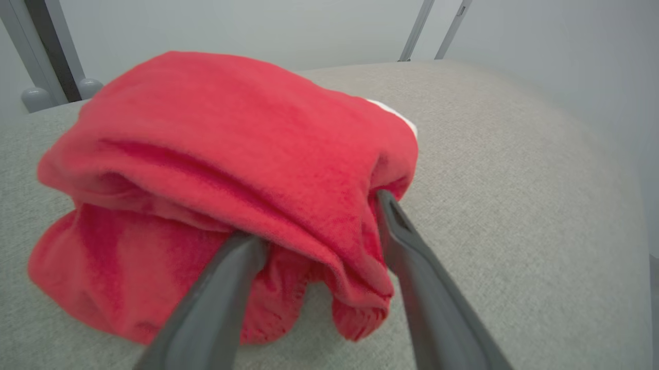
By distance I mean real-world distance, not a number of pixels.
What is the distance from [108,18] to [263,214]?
0.546 metres

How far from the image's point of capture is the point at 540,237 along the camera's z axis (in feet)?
0.666

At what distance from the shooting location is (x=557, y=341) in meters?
0.147

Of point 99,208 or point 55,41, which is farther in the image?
point 55,41

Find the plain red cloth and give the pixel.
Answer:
(232,153)

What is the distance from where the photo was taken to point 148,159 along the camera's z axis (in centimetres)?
7.8

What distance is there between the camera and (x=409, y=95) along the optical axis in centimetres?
35.5

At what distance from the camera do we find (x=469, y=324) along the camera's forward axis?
5.6 centimetres

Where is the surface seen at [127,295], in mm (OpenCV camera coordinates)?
(-79, 44, 96)

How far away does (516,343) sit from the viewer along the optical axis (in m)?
0.141

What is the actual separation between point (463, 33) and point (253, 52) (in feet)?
2.403

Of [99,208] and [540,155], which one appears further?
[540,155]

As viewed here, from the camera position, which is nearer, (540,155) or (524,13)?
(540,155)

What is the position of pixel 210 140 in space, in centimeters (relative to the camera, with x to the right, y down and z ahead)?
(-3.8, -1.5, 8.2)

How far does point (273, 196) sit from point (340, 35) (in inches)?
31.67

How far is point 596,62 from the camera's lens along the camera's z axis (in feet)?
1.911

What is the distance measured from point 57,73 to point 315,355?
0.592 metres

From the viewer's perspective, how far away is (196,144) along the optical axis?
7.9 cm
